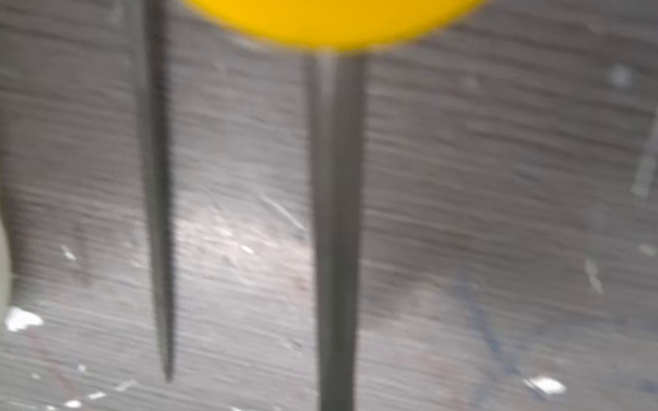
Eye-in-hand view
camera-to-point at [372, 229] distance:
10.8 cm
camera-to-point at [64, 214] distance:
11.8 cm
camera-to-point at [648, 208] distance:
9.8 cm
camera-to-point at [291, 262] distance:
11.5 cm
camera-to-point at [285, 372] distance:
12.7 cm
